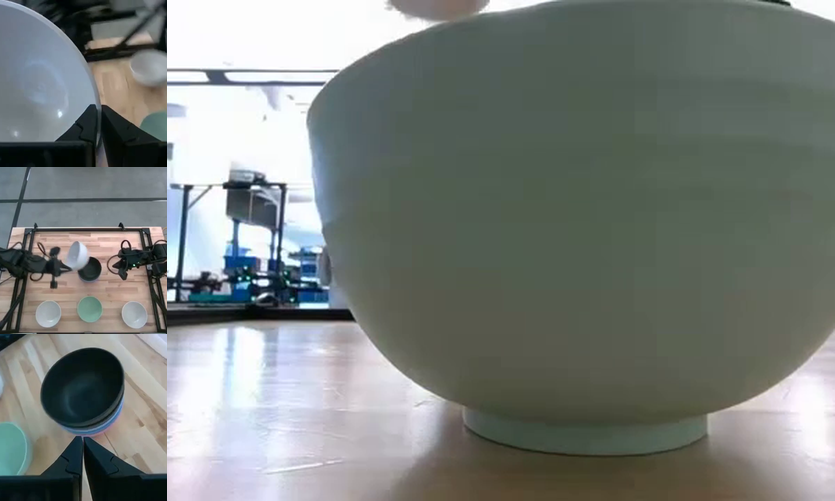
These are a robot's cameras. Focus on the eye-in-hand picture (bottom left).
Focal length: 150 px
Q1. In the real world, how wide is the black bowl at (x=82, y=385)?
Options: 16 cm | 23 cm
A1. 16 cm

